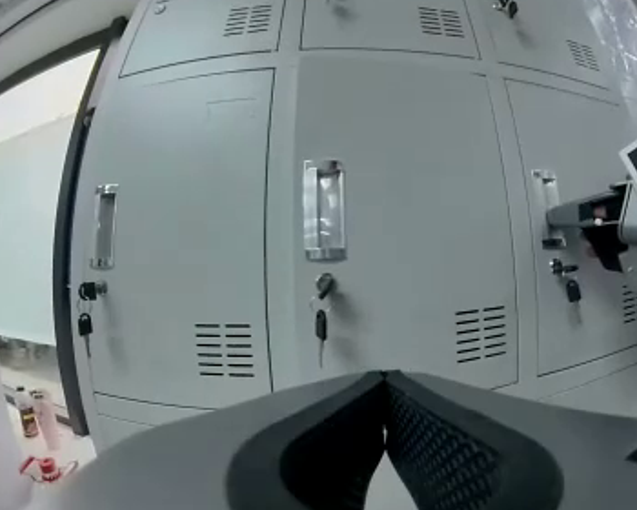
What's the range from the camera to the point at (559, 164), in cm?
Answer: ~27.6 cm
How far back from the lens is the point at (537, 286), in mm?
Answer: ~272 mm
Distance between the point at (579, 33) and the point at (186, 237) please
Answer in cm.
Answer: ~75.8 cm
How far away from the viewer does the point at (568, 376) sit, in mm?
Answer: ~258 mm
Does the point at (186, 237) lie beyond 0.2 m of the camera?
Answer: Yes
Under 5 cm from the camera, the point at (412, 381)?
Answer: No
